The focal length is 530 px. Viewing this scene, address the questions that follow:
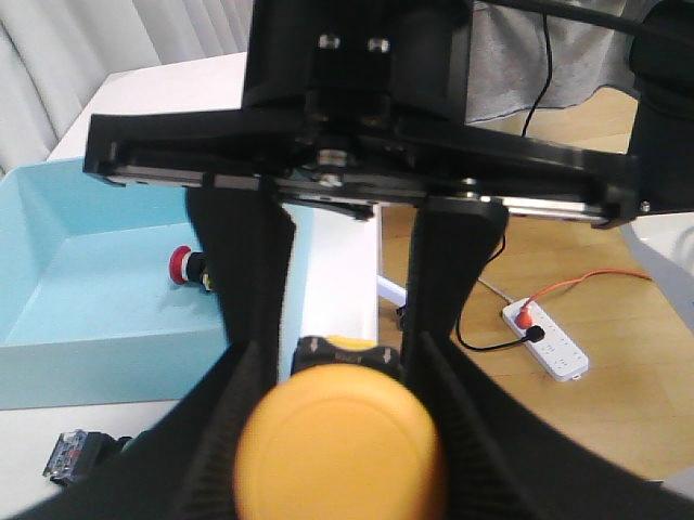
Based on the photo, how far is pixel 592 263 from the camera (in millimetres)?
1377

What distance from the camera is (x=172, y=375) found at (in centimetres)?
40.5

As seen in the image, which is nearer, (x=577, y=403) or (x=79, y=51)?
(x=79, y=51)

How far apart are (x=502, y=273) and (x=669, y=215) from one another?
38.62 inches

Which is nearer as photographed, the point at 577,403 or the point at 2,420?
the point at 2,420

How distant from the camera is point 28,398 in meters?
0.44

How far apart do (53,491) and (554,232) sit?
4.433 ft

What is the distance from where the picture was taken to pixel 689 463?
1.01m

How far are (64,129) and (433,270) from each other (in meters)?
0.81

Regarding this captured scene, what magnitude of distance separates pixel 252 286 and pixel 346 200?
0.05 m

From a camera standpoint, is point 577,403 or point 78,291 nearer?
point 78,291

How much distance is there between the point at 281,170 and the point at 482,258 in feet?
0.20

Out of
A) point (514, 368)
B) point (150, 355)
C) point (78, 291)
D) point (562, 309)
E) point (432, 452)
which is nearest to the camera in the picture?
point (432, 452)

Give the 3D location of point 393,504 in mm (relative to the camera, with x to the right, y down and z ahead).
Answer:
(7, 44, 87)

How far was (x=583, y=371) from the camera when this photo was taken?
3.832ft

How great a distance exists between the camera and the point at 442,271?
137mm

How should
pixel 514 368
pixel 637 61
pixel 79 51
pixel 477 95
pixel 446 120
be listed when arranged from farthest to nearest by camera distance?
pixel 514 368
pixel 477 95
pixel 79 51
pixel 637 61
pixel 446 120

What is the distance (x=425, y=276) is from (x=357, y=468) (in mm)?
60

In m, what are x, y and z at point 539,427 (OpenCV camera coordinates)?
(0.028, 0.028, 0.079)

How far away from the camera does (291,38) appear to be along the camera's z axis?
14.1 centimetres

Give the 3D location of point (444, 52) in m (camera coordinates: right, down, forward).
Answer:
(0.025, -0.049, 0.141)

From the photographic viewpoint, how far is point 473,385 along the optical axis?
9.4 centimetres

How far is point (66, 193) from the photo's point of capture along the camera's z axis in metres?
0.58
